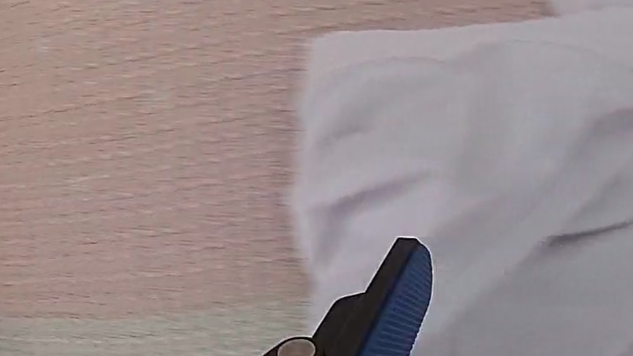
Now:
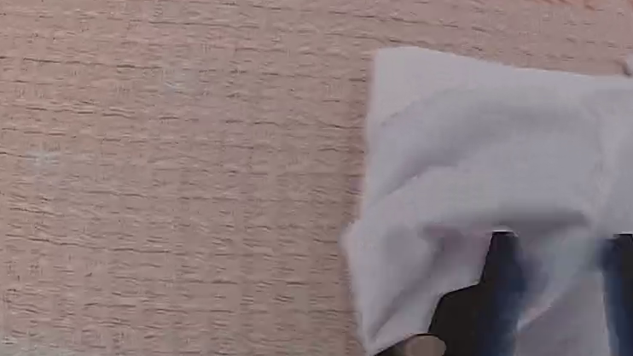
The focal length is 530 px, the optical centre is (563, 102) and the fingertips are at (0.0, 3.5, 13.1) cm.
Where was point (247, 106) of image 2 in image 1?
[215, 109]
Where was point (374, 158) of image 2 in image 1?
[312, 132]
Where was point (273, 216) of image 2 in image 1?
[245, 191]
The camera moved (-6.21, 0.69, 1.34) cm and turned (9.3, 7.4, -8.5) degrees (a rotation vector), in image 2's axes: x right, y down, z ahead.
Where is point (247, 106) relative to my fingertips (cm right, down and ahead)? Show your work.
Same point in image 1: (215, 109)
Lens distortion: too large to triangulate
Depth ≈ 14.1 cm
Right of the camera ≈ -9.7 cm
Down from the camera ≈ 0.1 cm
Offset = (right, down, depth) − fingertips = (-9.7, 0.1, 14.1) − (0.0, 3.5, 13.1) = (-9.7, -3.4, 1.0) cm
Would the fingertips close on that exact spot? no
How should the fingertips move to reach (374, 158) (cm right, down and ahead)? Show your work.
Same point in image 1: (312, 132)
Lens distortion: too large to triangulate
Depth ≈ 14.9 cm
Right of the camera ≈ -5.6 cm
Down from the camera ≈ 1.6 cm
Offset = (right, down, depth) − fingertips = (-5.6, 1.6, 14.9) − (0.0, 3.5, 13.1) = (-5.6, -1.9, 1.8) cm
Would the fingertips close on that exact spot? no
